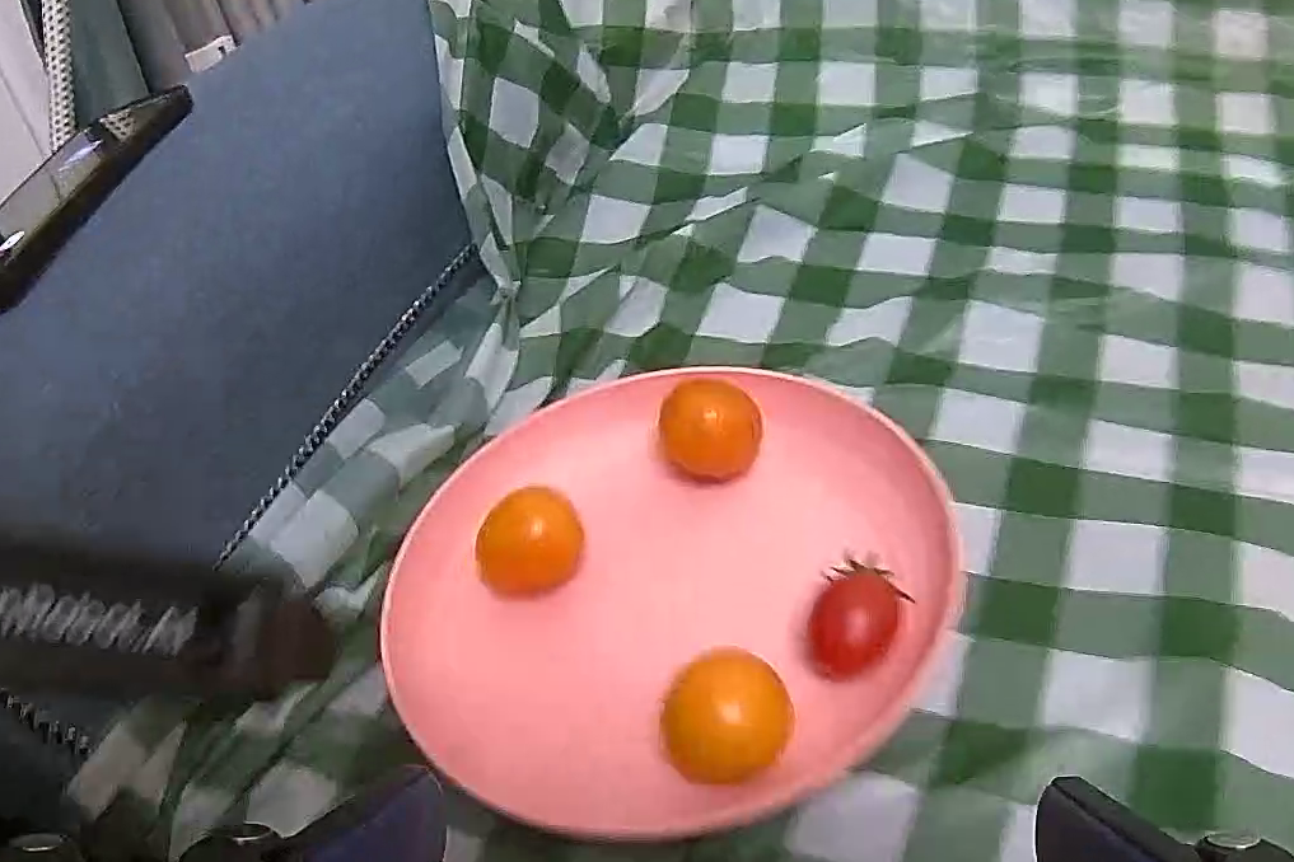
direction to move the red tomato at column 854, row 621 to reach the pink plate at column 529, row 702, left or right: left
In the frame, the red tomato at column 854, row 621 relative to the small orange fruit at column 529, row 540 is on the right.
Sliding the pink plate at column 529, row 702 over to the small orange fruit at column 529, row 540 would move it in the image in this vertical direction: up.
